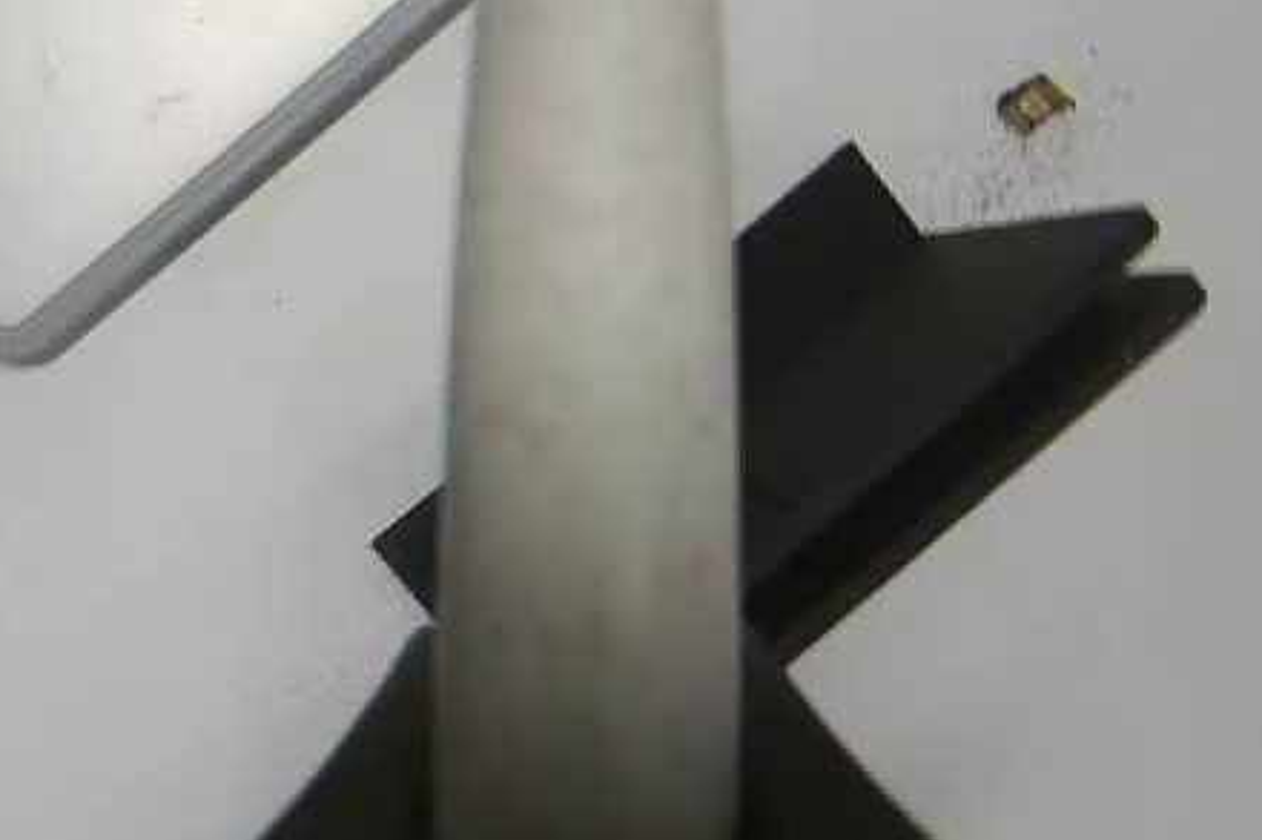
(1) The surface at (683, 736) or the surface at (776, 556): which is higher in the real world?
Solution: the surface at (683, 736)
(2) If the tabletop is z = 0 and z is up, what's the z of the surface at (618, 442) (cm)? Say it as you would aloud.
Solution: twenty-seven centimetres
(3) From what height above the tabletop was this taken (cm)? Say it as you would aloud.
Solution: thirty-five centimetres
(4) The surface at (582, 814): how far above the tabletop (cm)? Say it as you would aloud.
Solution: twenty-seven centimetres
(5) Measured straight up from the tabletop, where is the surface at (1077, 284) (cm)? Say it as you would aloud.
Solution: twelve centimetres
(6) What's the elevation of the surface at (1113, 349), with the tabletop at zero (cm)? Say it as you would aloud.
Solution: twelve centimetres
